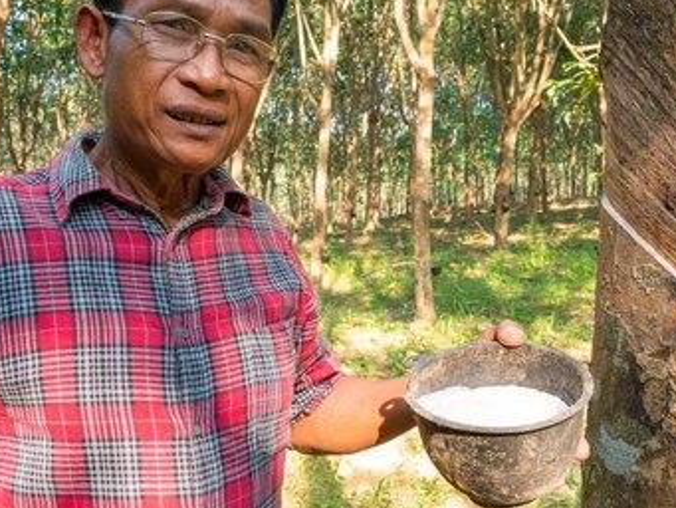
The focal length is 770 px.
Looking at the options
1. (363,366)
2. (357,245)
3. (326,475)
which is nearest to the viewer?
(326,475)

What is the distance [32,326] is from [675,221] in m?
1.09

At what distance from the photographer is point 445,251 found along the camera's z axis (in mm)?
14855

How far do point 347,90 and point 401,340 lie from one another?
13.0 m

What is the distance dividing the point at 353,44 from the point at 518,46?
6.13 m

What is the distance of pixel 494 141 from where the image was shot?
29.8m

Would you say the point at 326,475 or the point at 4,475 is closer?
the point at 4,475

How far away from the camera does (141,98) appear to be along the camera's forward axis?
1.32 metres

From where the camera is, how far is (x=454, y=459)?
1.33m

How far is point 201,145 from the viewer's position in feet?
4.37

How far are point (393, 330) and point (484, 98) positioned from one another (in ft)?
61.4

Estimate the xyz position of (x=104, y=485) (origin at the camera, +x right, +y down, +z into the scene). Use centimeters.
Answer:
(-37, 36, 117)

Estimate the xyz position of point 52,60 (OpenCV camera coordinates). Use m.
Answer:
(-6.20, -4.21, 16.15)

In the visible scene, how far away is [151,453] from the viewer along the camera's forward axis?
1207 millimetres

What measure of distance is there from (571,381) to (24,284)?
100 cm

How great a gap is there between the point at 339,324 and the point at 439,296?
6.78ft

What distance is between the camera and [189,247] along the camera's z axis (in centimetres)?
141

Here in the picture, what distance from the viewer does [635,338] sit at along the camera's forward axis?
1446 mm

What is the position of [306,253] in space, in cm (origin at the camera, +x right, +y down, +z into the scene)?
(-70, -2, 1636)

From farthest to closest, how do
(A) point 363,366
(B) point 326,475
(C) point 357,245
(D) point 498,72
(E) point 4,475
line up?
1. (C) point 357,245
2. (D) point 498,72
3. (A) point 363,366
4. (B) point 326,475
5. (E) point 4,475

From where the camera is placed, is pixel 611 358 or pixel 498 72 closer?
pixel 611 358

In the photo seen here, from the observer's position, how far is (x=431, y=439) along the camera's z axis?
1.36 meters

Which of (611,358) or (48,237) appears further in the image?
(611,358)
